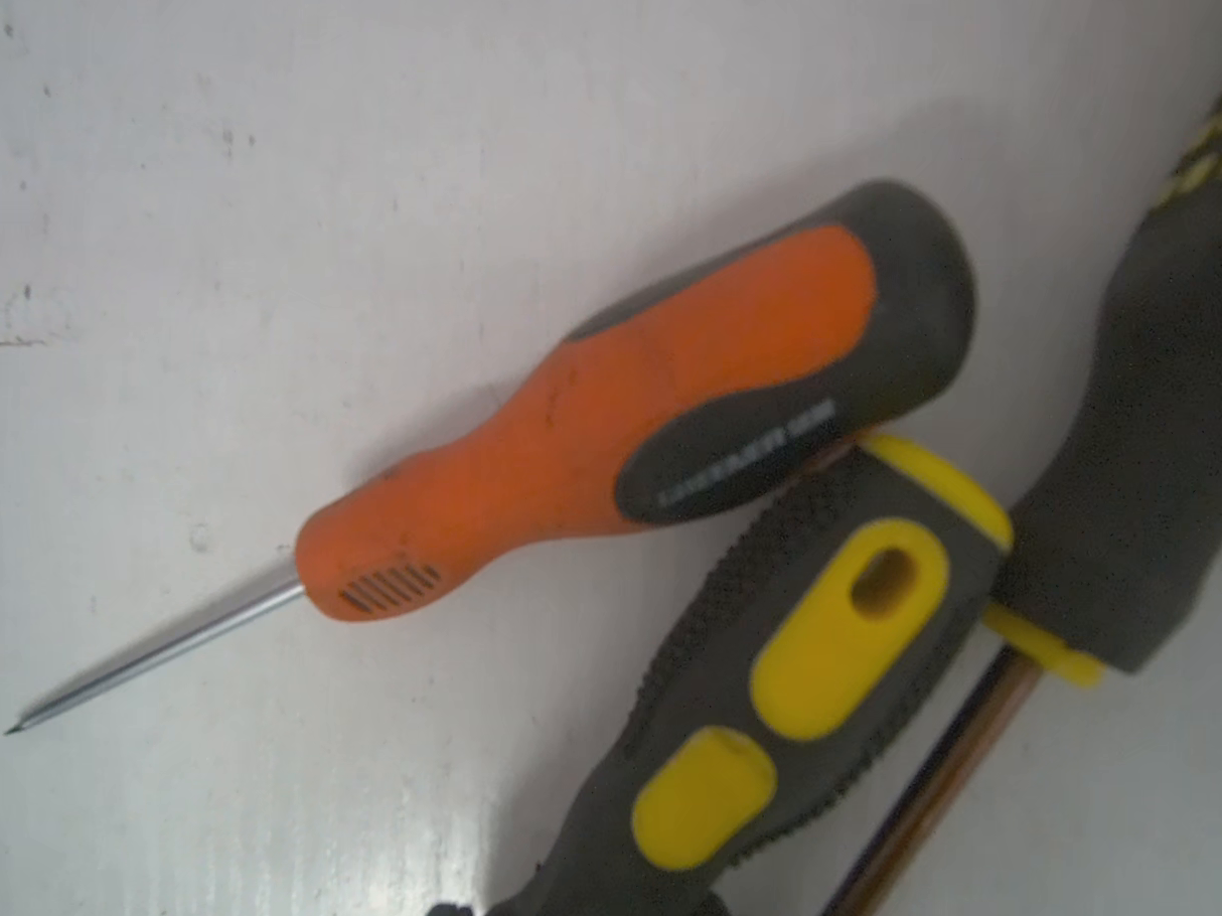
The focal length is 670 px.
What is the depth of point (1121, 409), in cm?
6.7
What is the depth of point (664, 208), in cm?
9.2
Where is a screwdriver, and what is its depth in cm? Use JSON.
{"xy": [786, 345], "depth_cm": 6.9}
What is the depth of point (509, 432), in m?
0.081
